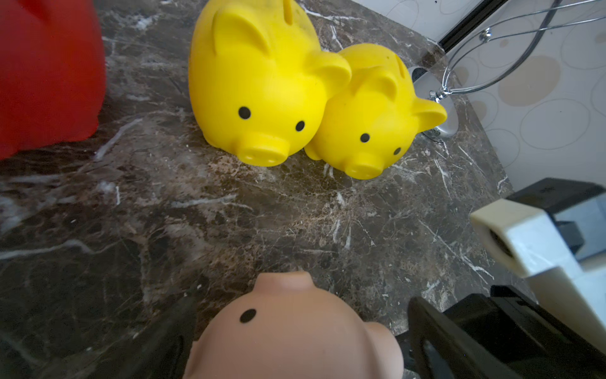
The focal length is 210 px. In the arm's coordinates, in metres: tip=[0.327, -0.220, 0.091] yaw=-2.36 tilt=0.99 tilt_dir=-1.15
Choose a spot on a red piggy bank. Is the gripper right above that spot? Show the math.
Red piggy bank: at (51, 46)
Where the gripper would land: (250, 302)
Offset right in the image ≈ -0.116 m
Offset up in the image ≈ 0.094 m
Image right, in the arm's axes = (cos(yaw), sin(yaw)) = (cos(-2.36), sin(-2.36)) = (-0.710, -0.704)
Image up, in the arm's axes = (-sin(yaw), cos(yaw)) = (0.704, -0.710)
Move = offset right × image right + offset up × image up = -0.116 × (-0.710, -0.704) + 0.094 × (0.704, -0.710) = (0.149, 0.015) m
Target = tip + move = (0.327, -0.220) + (0.149, 0.015) = (0.476, -0.205) m
Length of the move = √(0.149² + 0.015²) = 0.150 m
Lined up (within 0.02 m)? 0.150 ≥ 0.02, so no
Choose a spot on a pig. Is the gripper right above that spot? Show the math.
Pig: at (266, 79)
Where the gripper would land: (250, 302)
Offset right in the image ≈ -0.028 m, ignoring height (the point only appears right of the landing spot because of the viewpoint)
Offset up in the image ≈ 0.108 m
Image right, in the arm's axes = (cos(yaw), sin(yaw)) = (cos(-2.36), sin(-2.36)) = (-0.710, -0.704)
Image up, in the arm's axes = (-sin(yaw), cos(yaw)) = (0.704, -0.710)
Move = offset right × image right + offset up × image up = -0.028 × (-0.710, -0.704) + 0.108 × (0.704, -0.710) = (0.096, -0.057) m
Target = tip + move = (0.327, -0.220) + (0.096, -0.057) = (0.423, -0.277) m
Length of the move = √(0.096² + (-0.057)²) = 0.112 m
Lined up (within 0.02 m)? 0.112 ≥ 0.02, so no
